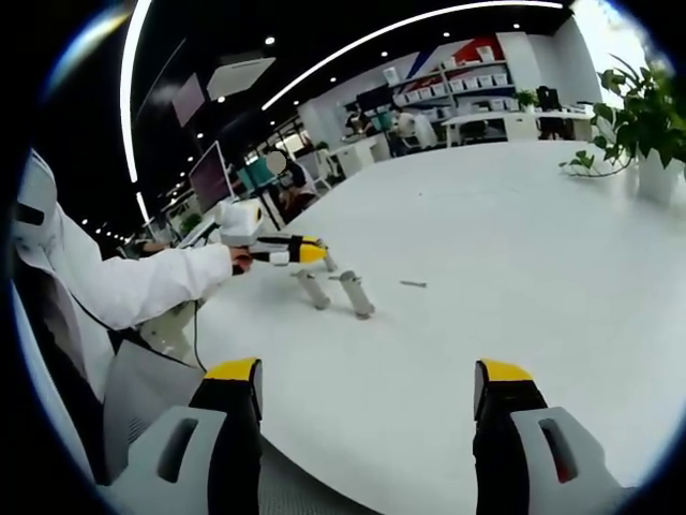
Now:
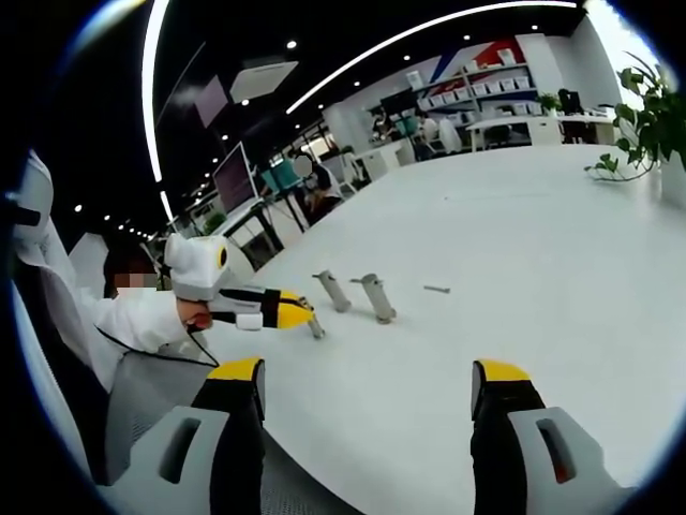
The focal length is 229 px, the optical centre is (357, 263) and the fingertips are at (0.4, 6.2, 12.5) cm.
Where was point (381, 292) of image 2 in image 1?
[359, 288]
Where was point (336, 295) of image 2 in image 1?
[314, 293]
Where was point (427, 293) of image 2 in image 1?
[403, 287]
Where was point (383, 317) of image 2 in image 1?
[361, 312]
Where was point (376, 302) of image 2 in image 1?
[355, 298]
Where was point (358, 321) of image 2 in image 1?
[337, 317]
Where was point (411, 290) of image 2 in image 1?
[387, 285]
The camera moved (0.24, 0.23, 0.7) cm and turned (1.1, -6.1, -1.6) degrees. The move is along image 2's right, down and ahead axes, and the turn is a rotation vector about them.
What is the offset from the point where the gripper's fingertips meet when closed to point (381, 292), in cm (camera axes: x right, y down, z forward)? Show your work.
Same point in image 1: (359, 288)
Lens distortion: small
Without the rotation = (359, 288) rotated by (-1.1, 6.1, 1.6) degrees = (383, 293)
Disparity in x = 383 - 381 = 2 px, too small to triangulate
Depth ≈ 25.5 cm
Right of the camera = (x - centre x) × depth / focal length = (381 - 357) × 25.5 / 229 = 2.7 cm
Down from the camera = (y - centre y) × depth / focal length = (292 - 263) × 25.5 / 229 = 3.2 cm
From the fingertips = (right, down, depth) - fingertips = (2.7, 3.2, 25.5) - (0.4, 6.2, 12.5) = (2.3, -3.0, 13.0) cm
Is that point where the fingertips would close? no
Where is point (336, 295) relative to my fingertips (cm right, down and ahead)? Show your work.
Same point in image 1: (314, 293)
Lens distortion: small
Without the rotation = (314, 293) rotated by (-1.1, 6.1, 1.6) degrees = (338, 296)
Disparity in x = 338 - 336 = 2 px, too small to triangulate
Depth ≈ 31.7 cm
Right of the camera = (x - centre x) × depth / focal length = (336 - 357) × 31.7 / 229 = -2.9 cm
Down from the camera = (y - centre y) × depth / focal length = (295 - 263) × 31.7 / 229 = 4.4 cm
From the fingertips = (right, down, depth) - fingertips = (-2.9, 4.4, 31.7) - (0.4, 6.2, 12.5) = (-3.3, -1.8, 19.2) cm
Is that point where the fingertips would close? no
